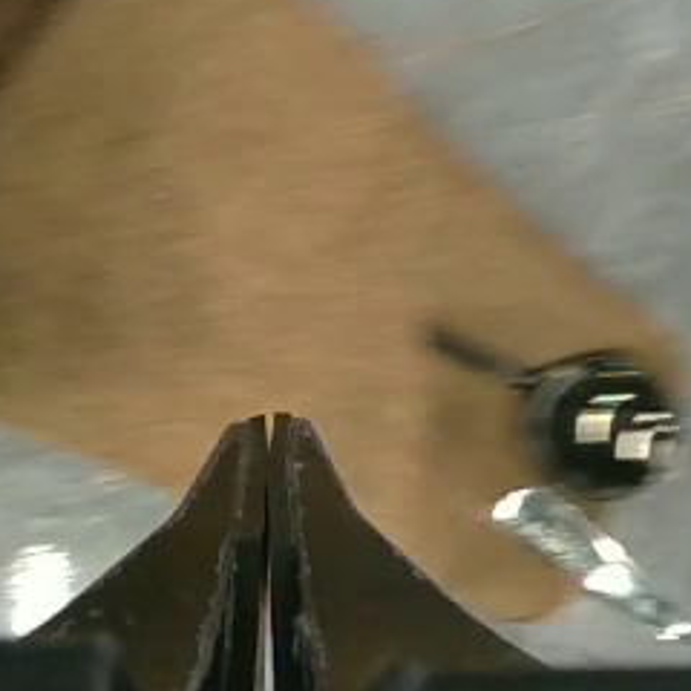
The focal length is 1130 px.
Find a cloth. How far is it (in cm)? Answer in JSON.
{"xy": [102, 194], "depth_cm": 15.2}
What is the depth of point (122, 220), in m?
0.16
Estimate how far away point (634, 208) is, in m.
0.30
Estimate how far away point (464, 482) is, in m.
0.27
